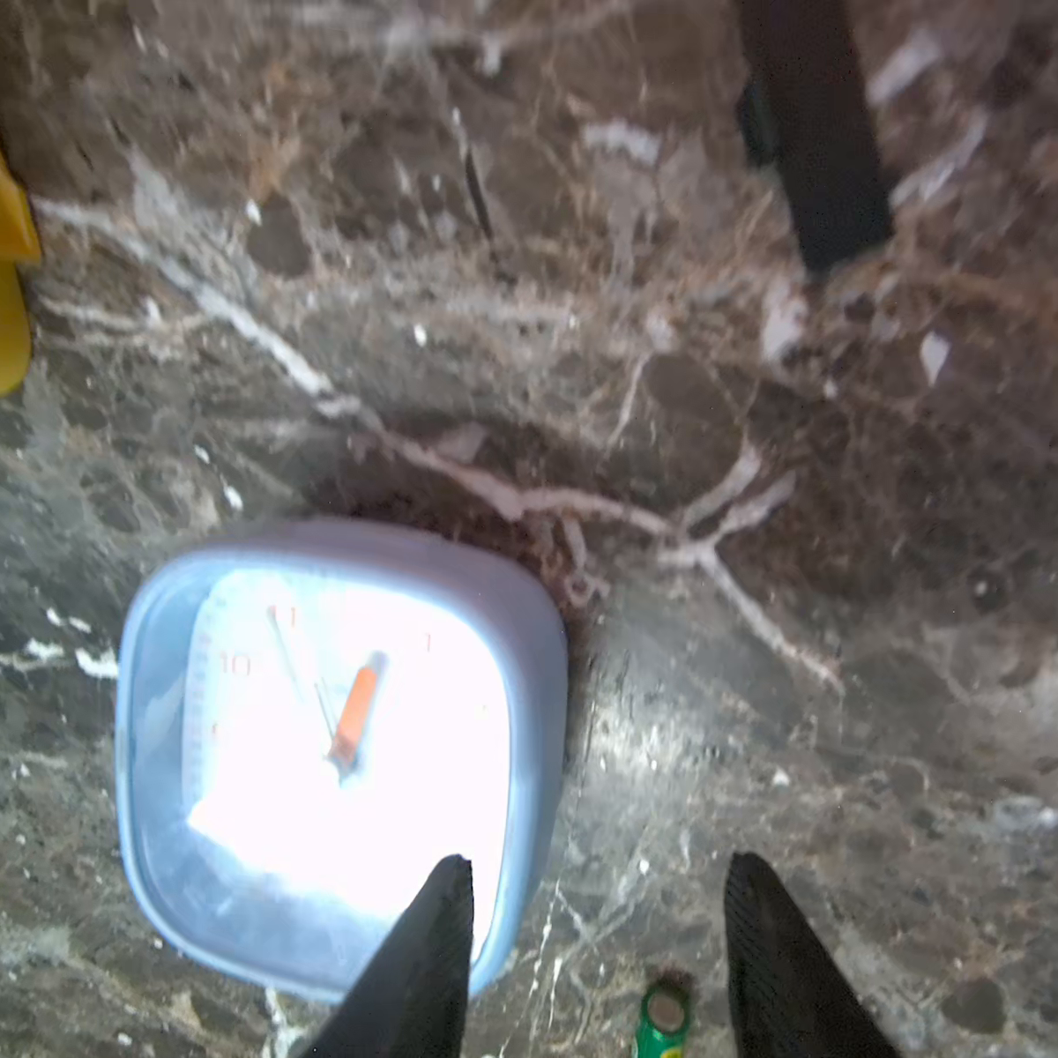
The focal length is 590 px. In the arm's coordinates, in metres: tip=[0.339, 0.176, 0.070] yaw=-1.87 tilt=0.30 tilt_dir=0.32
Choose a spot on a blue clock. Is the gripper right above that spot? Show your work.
Blue clock: pixel (340, 751)
Where the gripper would land: (638, 706)
Gap right in the image ~ -0.059 m
Gap up in the image ~ 0.002 m
Image right, in the arm's axes = (cos(yaw), sin(yaw)) = (cos(-1.87), sin(-1.87)) = (-0.295, -0.956)
Image up, in the arm's axes = (-sin(yaw), cos(yaw)) = (0.956, -0.295)
Move = gap right * image right + gap up * image up = -0.059 * (-0.295, -0.956) + 0.002 * (0.956, -0.295) = (0.019, 0.056) m
Goal = tip + move = (0.339, 0.176) + (0.019, 0.056) = (0.358, 0.232) m
Length of the move = sqrt(0.019**2 + 0.056**2) = 0.059 m
Lined up (within 0.02 m)? 0.059 >= 0.02, so no
